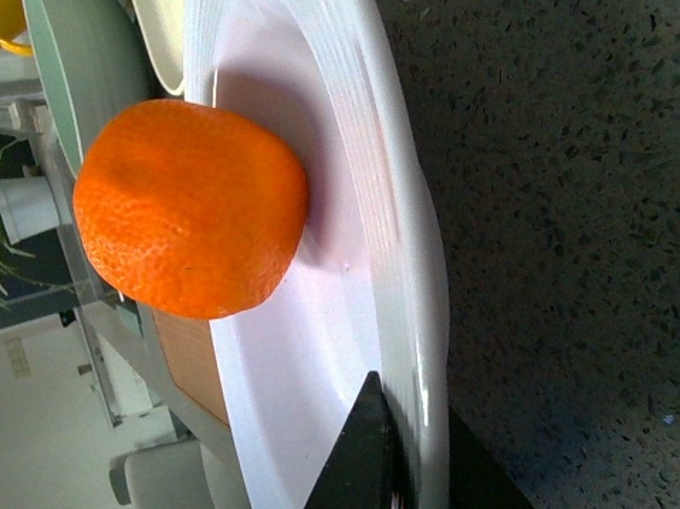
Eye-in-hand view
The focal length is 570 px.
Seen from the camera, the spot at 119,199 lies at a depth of 14.5 cm.
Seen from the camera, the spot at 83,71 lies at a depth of 31.1 cm.
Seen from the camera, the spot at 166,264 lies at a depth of 14.7 cm.
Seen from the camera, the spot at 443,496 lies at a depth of 7.0 cm.
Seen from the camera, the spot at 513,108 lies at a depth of 12.0 cm.
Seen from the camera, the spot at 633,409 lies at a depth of 11.6 cm.
